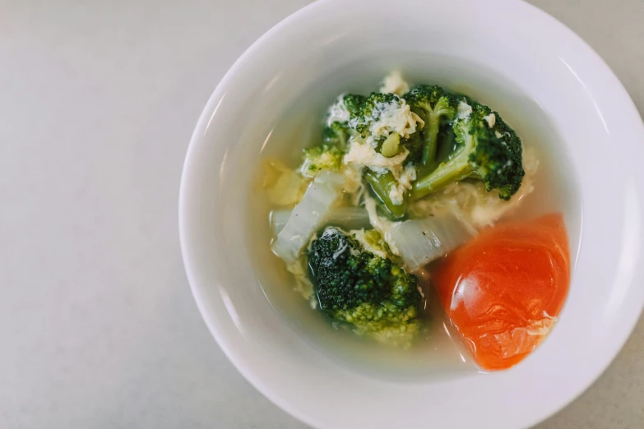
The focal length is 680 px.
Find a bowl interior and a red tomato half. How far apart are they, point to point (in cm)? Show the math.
Bowl interior: pixel (308, 132), depth ≈ 21.0 cm
Red tomato half: pixel (506, 288), depth ≈ 19.3 cm
Offset across the image ≈ 7.4 cm
Depth offset = 21.0 − 19.3 = 1.7 cm
Distance = √(offset across the image² + depth offset²) = √(7.4² + 1.7²) = 7.6 cm
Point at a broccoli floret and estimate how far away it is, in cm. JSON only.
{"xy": [363, 288], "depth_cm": 18.7}
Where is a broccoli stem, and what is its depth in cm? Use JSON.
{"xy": [444, 175], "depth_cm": 19.1}
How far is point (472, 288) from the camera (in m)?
0.20
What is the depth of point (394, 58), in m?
0.20
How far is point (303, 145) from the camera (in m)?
0.21
